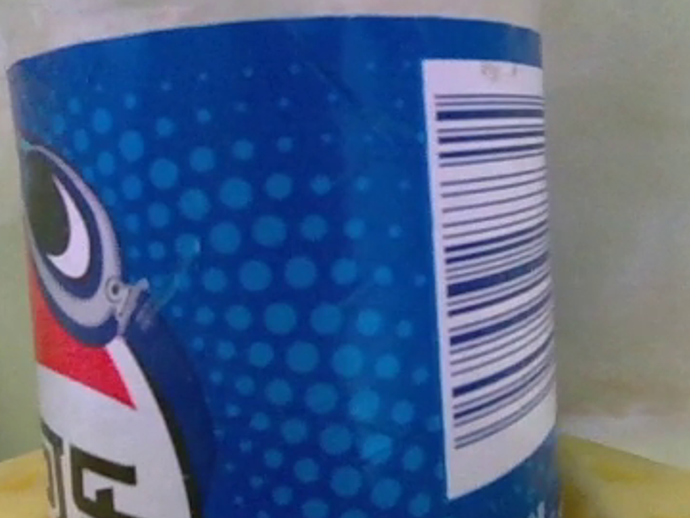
Is the distance from the camera to point <87, 177> smaller than the distance from the camera to point <14, 325>?
[A] Yes
[B] No
Answer: A
Is the blue-labelled bottle seen at <278, 298> more distant from the camera than 30mm?
[A] Yes
[B] No
Answer: A
is point <501, 434> closer than 120mm to the camera
[A] Yes
[B] No
Answer: A
Is distance camera to point <181, 302> smaller than 100mm?
[A] No
[B] Yes
Answer: B
